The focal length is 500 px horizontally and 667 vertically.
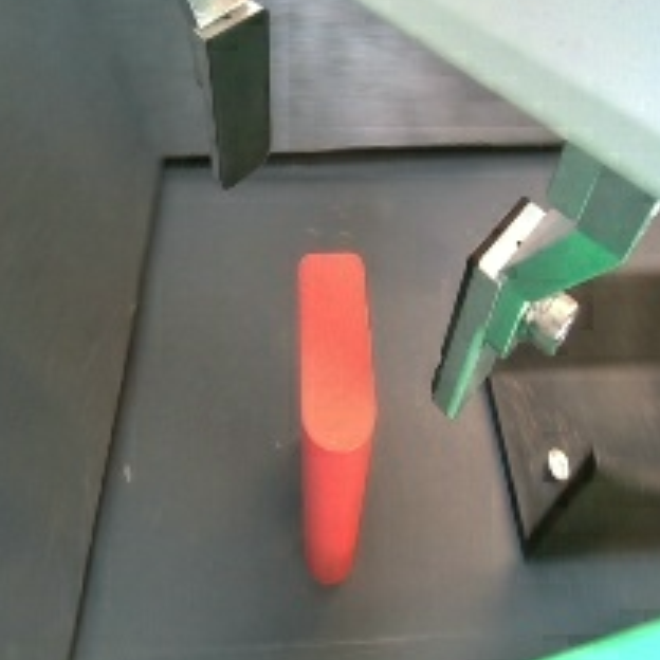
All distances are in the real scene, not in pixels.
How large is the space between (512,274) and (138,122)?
31.3 cm

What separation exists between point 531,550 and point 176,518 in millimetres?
171

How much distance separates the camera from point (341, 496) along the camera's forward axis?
0.564 ft

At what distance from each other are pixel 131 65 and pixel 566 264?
0.337 meters

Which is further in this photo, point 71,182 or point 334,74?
point 334,74

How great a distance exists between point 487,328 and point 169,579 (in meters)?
0.180

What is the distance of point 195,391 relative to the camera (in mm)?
276

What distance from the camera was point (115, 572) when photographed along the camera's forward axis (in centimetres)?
22.8

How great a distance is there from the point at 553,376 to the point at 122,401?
24.1 cm

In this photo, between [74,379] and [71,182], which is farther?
[71,182]

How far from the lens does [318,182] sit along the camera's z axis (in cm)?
36.1

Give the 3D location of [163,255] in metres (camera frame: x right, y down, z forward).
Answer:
(-0.110, -0.037, 0.324)

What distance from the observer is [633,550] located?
0.241m

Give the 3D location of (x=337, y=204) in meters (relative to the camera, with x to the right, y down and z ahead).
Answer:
(0.005, -0.065, 0.351)

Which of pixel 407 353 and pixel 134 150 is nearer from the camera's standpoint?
pixel 407 353

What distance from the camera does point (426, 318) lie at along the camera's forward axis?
0.306m

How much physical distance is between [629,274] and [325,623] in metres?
0.212

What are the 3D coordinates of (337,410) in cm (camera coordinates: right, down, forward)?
(0.2, 1.9, 15.7)

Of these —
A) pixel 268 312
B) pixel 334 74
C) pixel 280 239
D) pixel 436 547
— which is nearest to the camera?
pixel 436 547

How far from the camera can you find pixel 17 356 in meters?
0.226

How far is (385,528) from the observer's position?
0.243 m

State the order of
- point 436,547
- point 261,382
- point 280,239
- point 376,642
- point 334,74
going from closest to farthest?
point 376,642
point 436,547
point 261,382
point 280,239
point 334,74

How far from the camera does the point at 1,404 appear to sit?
0.700ft
